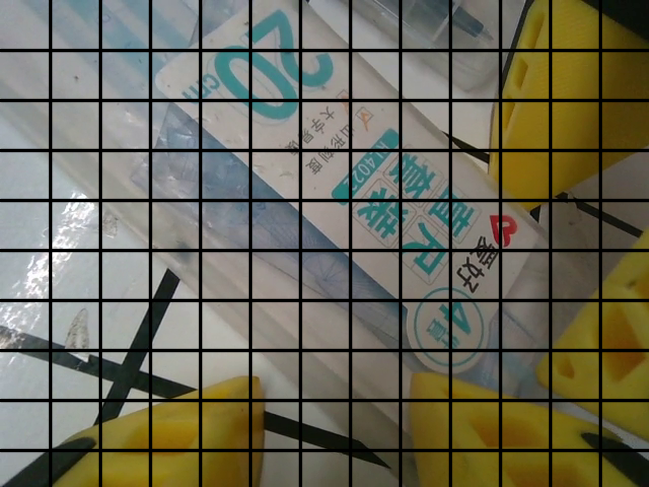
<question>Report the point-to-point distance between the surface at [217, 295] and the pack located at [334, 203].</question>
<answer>It's about 3.8 cm.</answer>
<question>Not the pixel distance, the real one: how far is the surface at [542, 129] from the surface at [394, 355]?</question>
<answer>It comes to 7.6 cm.</answer>
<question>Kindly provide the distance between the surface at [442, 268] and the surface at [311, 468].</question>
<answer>Around 6.1 cm, point to point.</answer>
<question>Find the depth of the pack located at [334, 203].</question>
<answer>Its depth is about 10.6 cm.</answer>
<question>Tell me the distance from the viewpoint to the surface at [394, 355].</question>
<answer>About 10.8 cm.</answer>
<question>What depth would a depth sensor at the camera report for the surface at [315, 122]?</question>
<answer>Approximately 10.9 cm.</answer>
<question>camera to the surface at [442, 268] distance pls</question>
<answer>Roughly 11.0 cm from the viewpoint.</answer>
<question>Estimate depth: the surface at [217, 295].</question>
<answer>Close to 9.9 cm.</answer>
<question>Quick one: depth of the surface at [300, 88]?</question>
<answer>Roughly 11.1 cm.</answer>
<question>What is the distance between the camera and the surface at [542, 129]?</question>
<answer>It's roughly 11.3 cm from the lens.</answer>
